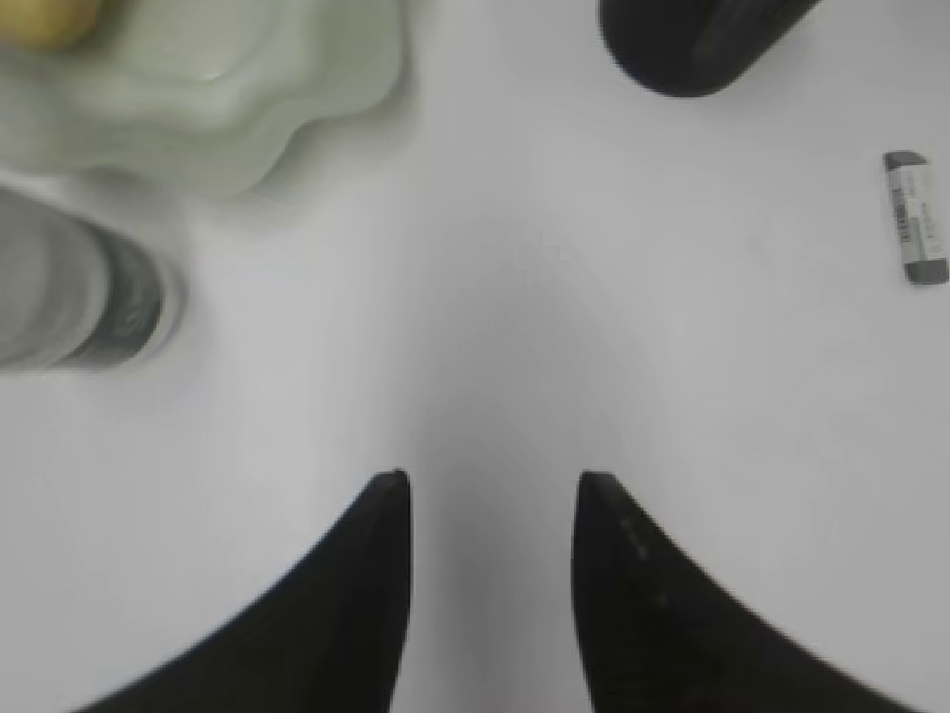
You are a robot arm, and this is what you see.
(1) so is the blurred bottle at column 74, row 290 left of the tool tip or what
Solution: Yes
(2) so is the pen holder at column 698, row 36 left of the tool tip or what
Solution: No
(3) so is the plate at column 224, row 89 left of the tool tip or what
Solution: Yes
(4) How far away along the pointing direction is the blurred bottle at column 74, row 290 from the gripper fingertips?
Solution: ~10.2 centimeters
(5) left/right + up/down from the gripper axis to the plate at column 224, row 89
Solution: Left 10.9 centimeters and up 5.6 centimeters
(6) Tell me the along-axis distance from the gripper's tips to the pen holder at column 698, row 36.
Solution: ~21.3 centimeters
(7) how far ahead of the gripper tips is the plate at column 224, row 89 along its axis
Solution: ~22.4 centimeters
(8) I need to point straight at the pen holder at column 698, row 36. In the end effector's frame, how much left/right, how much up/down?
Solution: Right 8.5 centimeters and up 7.7 centimeters
